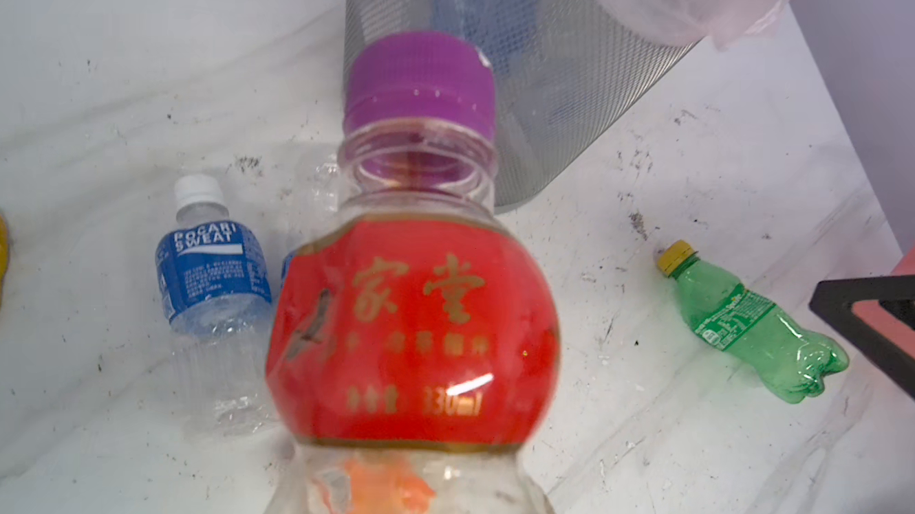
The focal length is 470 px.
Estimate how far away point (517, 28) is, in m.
0.231
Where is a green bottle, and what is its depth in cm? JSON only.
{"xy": [737, 320], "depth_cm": 39.1}
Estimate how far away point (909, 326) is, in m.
0.207
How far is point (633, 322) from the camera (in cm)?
41.5
